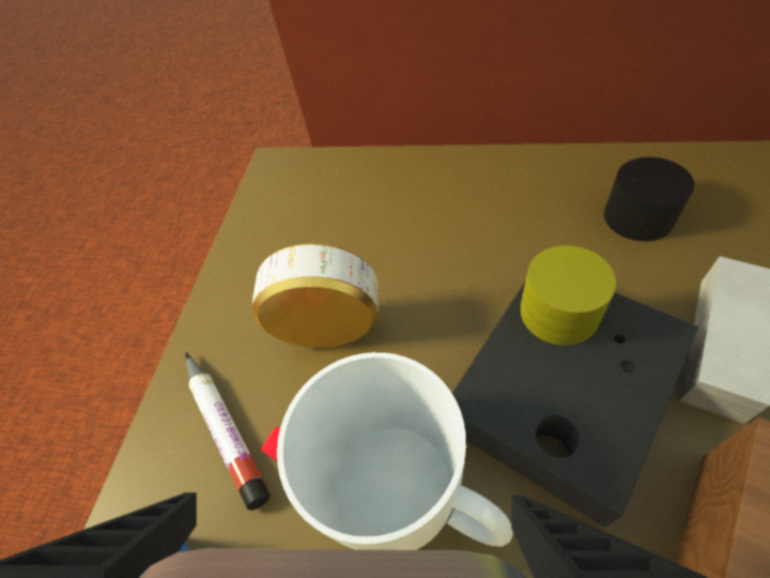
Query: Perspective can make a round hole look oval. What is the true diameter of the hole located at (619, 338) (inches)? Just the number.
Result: 0.3
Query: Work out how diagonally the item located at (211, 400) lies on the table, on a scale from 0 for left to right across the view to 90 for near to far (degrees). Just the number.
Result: 55
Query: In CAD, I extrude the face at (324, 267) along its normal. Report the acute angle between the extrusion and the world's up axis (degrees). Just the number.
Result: 20
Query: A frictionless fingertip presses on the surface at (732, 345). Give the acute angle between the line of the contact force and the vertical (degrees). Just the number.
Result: 0
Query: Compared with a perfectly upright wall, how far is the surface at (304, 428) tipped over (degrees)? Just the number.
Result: 2
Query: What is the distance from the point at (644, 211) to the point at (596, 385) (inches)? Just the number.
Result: 6.1
